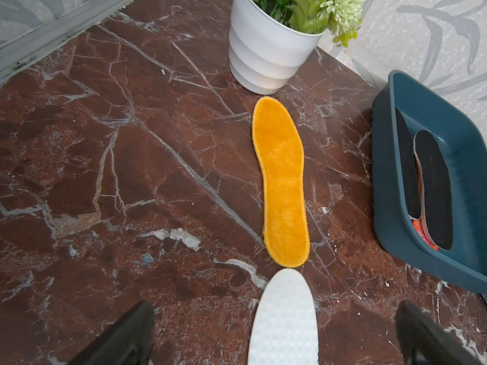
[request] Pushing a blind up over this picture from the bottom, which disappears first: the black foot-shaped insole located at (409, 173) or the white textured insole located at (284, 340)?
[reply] the white textured insole
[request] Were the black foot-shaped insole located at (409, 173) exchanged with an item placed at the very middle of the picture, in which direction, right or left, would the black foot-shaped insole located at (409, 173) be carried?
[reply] left
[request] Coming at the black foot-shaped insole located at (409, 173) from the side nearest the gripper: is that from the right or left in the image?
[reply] left
